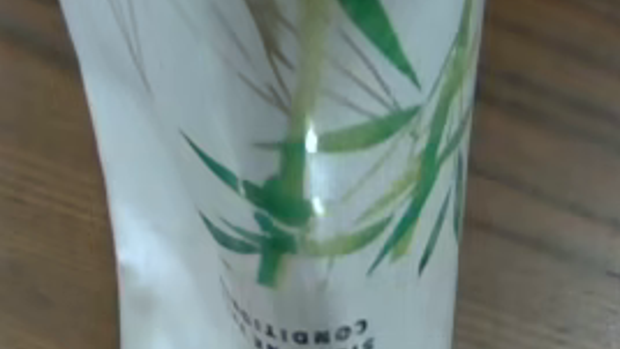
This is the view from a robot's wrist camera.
Compute the depth of the hair-care tube at <288, 195> in camera coordinates. Answer in centimetres. Roughly is fine.
Answer:
9 cm
Compute the depth of point <297, 28> in camera coordinates. Answer in centimetres. Roughly is fine.
Answer:
8 cm
Compute the depth of point <486, 61> in camera coordinates. Answer in centimetres. Roughly is fine.
Answer:
11 cm
Compute the depth of point <542, 280> in camera coordinates. Answer in centimetres. Roughly is fine.
Answer:
13 cm
